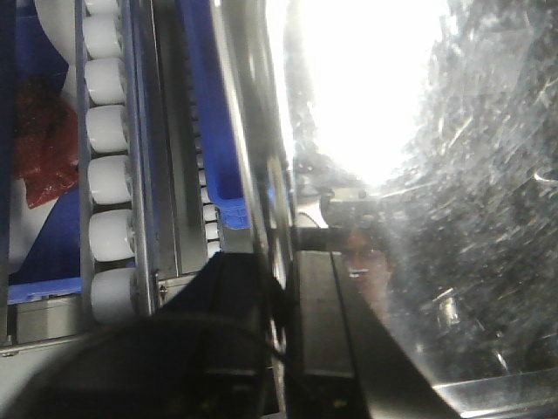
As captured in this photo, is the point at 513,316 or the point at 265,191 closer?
the point at 265,191

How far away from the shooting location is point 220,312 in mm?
86

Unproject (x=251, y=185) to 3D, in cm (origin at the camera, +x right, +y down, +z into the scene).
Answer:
(-0.5, -0.1, 11.0)

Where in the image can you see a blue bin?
[204, 106]

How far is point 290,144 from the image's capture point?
0.111m

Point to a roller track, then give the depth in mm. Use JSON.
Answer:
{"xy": [108, 175], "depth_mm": 255}

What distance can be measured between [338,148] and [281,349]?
5.3 centimetres

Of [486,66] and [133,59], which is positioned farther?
[133,59]

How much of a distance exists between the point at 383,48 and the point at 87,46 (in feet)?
0.785

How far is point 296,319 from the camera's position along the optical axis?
0.085m

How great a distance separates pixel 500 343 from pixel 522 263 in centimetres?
3.0

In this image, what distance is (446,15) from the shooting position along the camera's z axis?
0.375ft

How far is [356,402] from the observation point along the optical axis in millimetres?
66

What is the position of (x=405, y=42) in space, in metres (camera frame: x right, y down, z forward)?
(0.035, -0.038, 0.113)

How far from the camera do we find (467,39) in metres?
0.117

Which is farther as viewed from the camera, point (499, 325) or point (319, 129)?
point (499, 325)

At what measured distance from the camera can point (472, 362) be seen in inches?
6.00

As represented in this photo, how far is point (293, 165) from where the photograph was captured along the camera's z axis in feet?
0.368

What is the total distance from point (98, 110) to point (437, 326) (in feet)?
0.747

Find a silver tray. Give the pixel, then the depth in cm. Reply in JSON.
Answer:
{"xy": [472, 175], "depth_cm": 13.3}
